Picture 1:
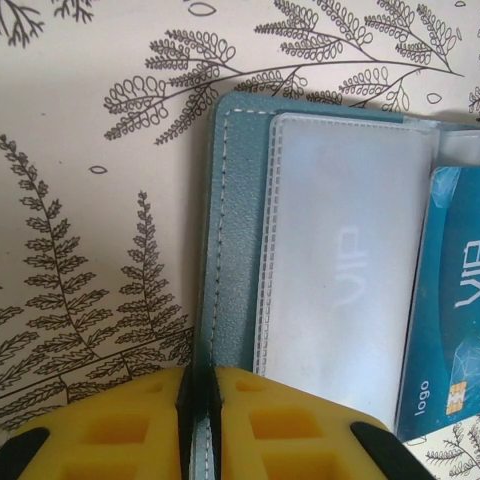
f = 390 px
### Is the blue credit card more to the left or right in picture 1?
right

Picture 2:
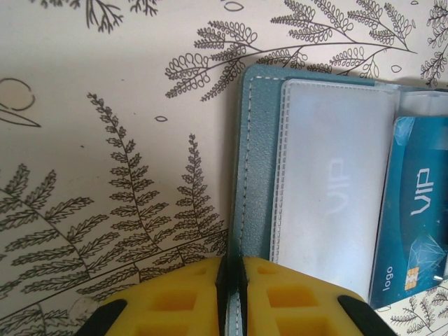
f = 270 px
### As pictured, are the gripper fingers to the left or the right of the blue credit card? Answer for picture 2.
left

